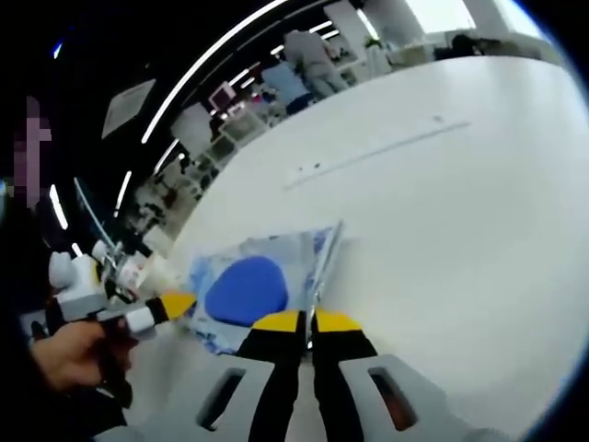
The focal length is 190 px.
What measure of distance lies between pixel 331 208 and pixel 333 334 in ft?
0.475

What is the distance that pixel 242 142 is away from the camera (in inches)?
85.31

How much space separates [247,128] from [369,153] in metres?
2.258

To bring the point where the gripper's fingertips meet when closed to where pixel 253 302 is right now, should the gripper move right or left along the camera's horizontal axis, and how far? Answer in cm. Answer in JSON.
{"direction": "left", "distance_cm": 5.6}

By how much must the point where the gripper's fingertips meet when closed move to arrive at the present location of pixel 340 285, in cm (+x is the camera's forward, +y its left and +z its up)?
(1.3, -1.7, 0.9)

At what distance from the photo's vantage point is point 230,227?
1.064 feet

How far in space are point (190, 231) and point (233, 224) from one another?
246 millimetres

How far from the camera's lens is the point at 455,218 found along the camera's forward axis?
0.383ft

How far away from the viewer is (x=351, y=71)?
6.654ft

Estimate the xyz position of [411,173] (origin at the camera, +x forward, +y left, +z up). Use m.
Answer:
(0.172, -0.110, 0.052)

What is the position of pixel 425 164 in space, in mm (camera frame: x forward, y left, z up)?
(168, -127, 63)

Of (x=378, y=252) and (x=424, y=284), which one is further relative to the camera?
(x=378, y=252)

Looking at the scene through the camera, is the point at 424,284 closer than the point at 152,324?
Yes

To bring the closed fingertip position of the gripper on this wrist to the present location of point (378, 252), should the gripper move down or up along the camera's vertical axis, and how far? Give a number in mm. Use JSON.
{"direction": "up", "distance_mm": 34}

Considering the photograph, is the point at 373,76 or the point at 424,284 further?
the point at 373,76

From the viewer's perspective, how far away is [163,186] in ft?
13.823

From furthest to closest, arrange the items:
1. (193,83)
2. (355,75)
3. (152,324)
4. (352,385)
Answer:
(193,83), (355,75), (152,324), (352,385)

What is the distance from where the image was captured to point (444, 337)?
0.076 meters

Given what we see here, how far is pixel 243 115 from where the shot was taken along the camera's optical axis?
1.955 m

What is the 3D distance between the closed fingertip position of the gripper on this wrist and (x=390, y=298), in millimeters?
48

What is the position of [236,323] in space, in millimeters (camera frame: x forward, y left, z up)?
(155, 61, -91)

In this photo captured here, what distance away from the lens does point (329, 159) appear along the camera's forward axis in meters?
0.284

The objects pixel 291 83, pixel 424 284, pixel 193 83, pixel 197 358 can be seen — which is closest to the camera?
pixel 424 284

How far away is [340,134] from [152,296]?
1.362ft

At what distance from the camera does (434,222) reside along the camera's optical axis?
127 millimetres

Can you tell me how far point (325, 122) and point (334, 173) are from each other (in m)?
0.268

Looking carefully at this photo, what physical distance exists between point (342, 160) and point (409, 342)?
0.236 metres
